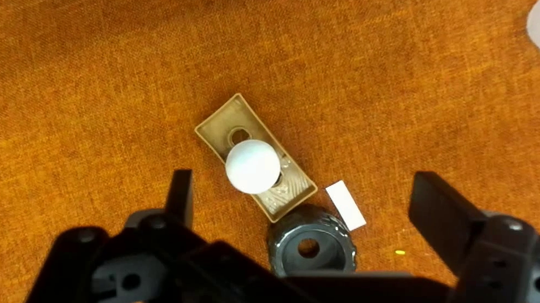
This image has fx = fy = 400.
Operator: Which direction, right or left, gets the black wheel at (325, 255) over to the tan tray at (225, 120)?
Robot: Left
Operator: Across the image, toward the white strip at (346, 205), which way does the white ball at (253, 166) need to go? Left or right?
Robot: Right
Operator: On the screen, to get to the tan tray at (225, 120), which vertical direction does the white strip at (346, 205) need to take?
Robot: Up
Operator: Considering only the image's vertical axis, to reach the tan tray at (225, 120), which way does the white ball at (253, 166) need to move?
Robot: Up
Operator: Assess: is the white ball at (253, 166) too wide for a finger spread of 2 inches? True or false?
Robot: False
Operator: With the black wheel at (325, 255) as the reference, is the white ball at (253, 166) down or up on screen?
Robot: Up
